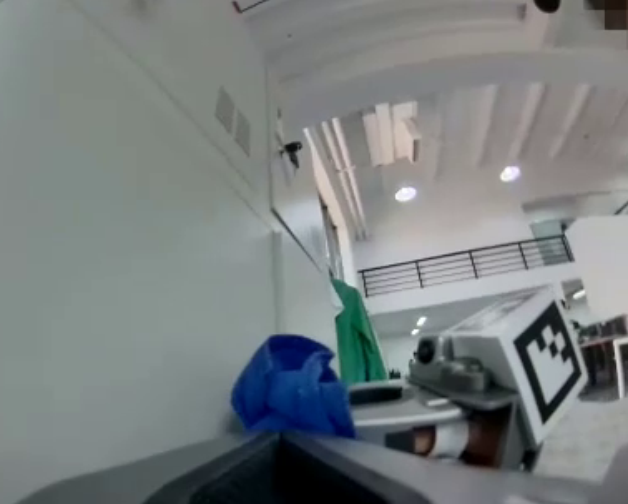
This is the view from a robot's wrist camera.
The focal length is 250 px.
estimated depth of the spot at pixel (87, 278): 79 millimetres.
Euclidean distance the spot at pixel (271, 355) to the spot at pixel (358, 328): 1159 millimetres.
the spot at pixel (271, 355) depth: 129 millimetres.
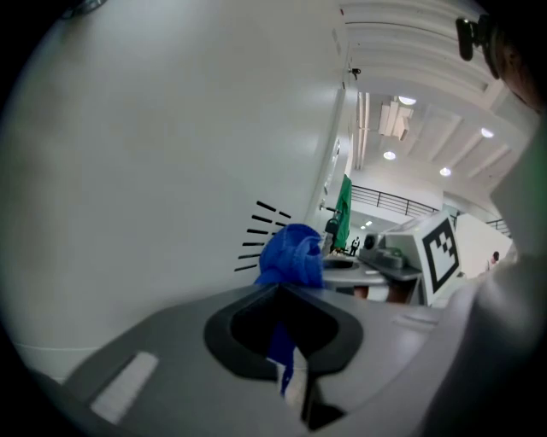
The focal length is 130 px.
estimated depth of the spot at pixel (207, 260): 72 millimetres.
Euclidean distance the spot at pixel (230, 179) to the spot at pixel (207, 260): 51 millimetres.
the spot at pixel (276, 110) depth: 80 millimetres.
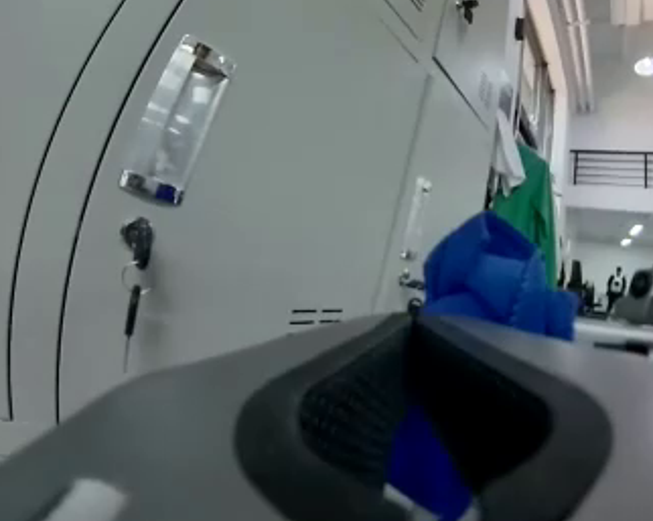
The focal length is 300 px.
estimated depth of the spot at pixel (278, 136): 238 millimetres.
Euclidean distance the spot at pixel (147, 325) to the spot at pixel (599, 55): 6329 millimetres.
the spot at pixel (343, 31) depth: 242 millimetres.
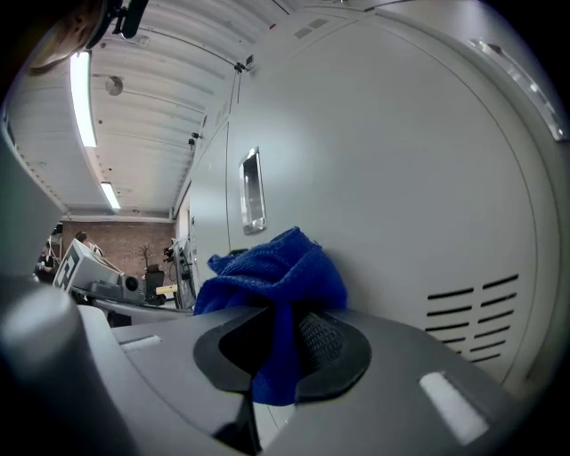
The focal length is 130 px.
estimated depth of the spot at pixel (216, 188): 229 millimetres.
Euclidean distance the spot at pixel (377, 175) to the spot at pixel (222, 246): 217 millimetres.
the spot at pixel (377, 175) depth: 71 millimetres.
